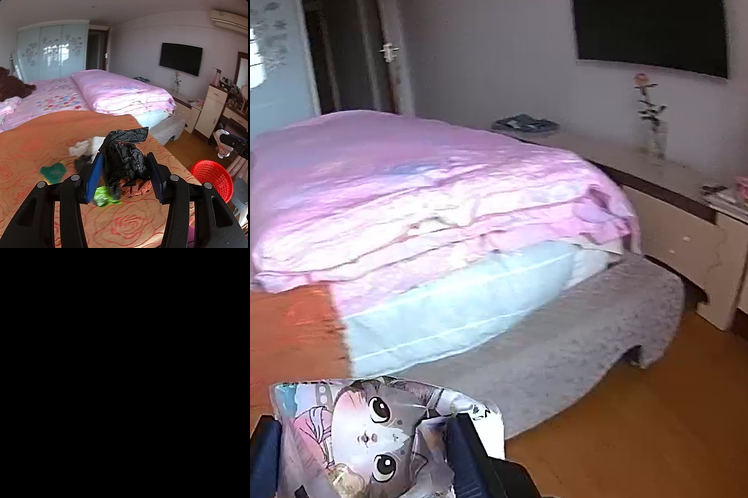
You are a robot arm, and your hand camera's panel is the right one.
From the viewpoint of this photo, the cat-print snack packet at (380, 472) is 0.10 metres away.
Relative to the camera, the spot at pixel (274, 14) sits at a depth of 2.98 metres.
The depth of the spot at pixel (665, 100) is 1.86 metres.
